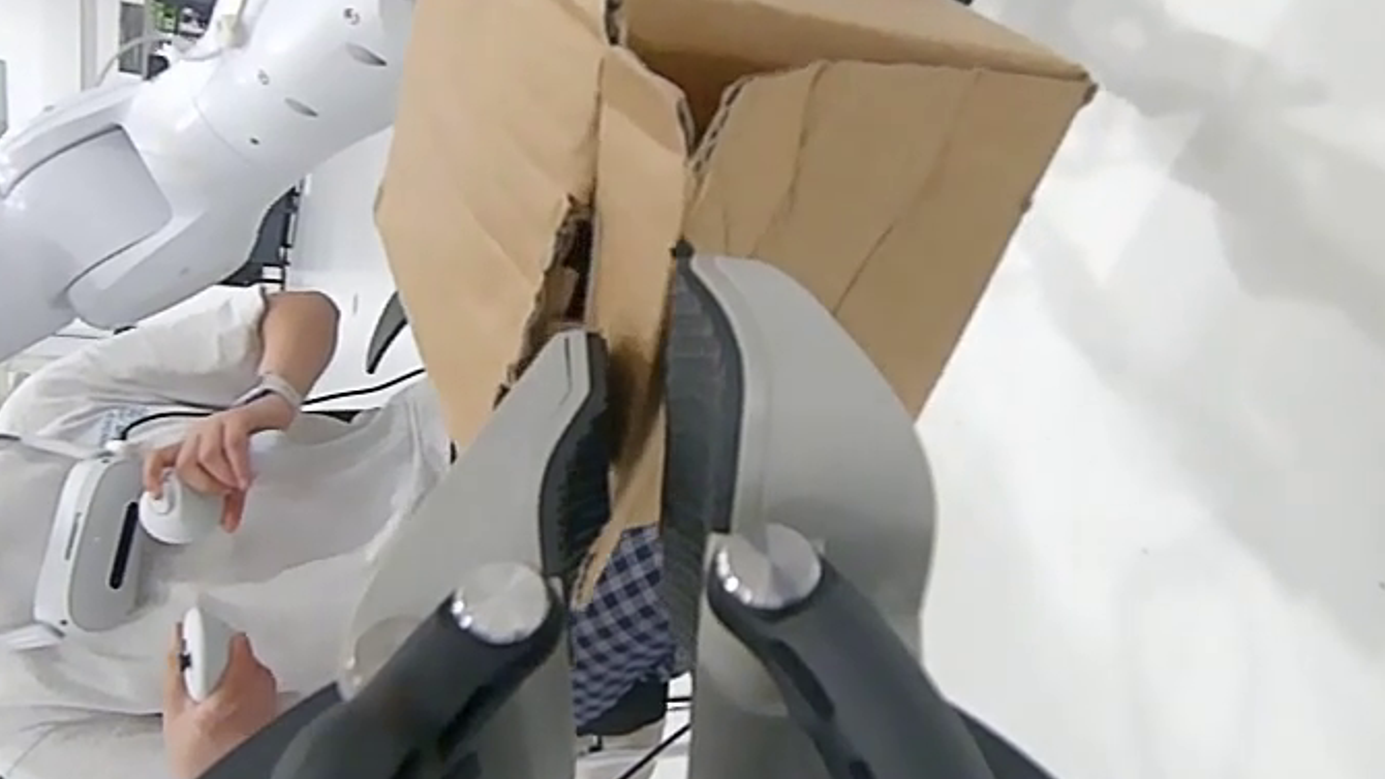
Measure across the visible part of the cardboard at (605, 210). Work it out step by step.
Actual span ≈ 11.5 cm
Opposite edges: (391, 142), (963, 326)
Span in the image = √((963 − 391)² + (326 − 142)²) = 601 px
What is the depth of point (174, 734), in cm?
81.4
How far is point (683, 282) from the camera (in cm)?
11.4
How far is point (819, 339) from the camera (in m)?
0.104
